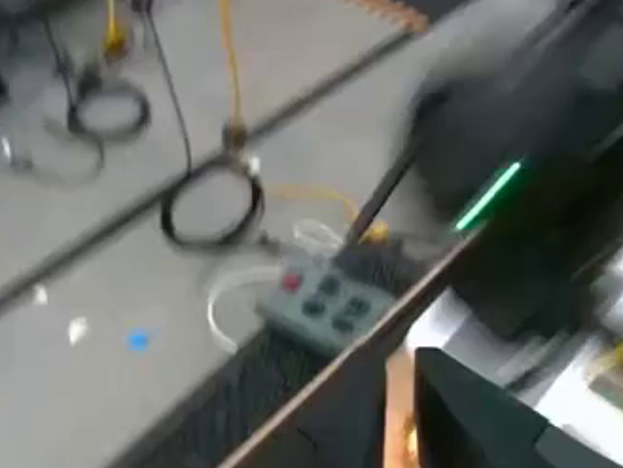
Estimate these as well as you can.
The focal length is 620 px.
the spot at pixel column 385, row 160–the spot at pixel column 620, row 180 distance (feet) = 5.6
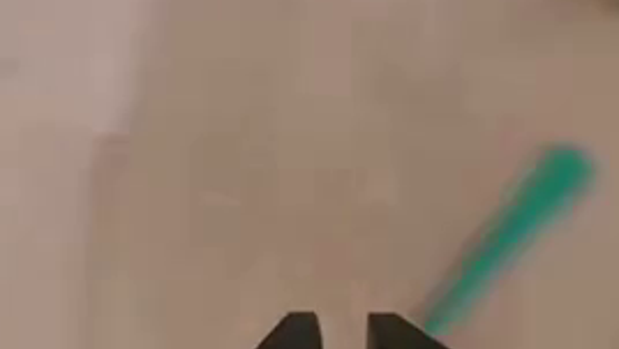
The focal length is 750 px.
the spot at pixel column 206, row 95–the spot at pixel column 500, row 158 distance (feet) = 0.3
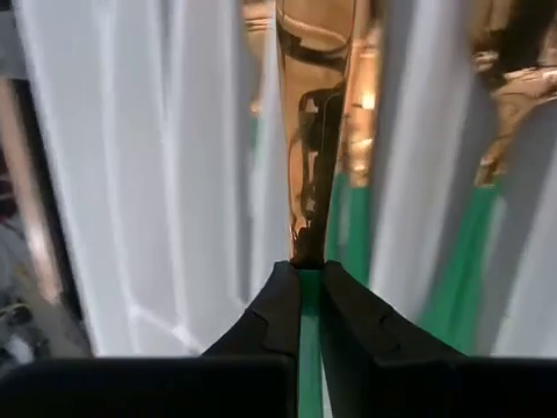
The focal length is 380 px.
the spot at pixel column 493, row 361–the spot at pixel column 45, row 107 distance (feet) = 0.9
